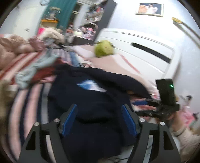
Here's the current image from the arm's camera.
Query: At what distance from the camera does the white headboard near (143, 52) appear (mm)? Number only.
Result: 716
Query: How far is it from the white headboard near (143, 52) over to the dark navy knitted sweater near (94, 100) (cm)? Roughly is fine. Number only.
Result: 79
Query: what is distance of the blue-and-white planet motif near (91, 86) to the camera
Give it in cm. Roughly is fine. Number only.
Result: 38
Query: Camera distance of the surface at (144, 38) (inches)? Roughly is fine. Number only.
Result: 27
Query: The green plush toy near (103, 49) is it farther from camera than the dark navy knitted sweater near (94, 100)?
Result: yes
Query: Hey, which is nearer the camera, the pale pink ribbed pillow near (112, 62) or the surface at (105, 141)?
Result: surface at (105, 141)
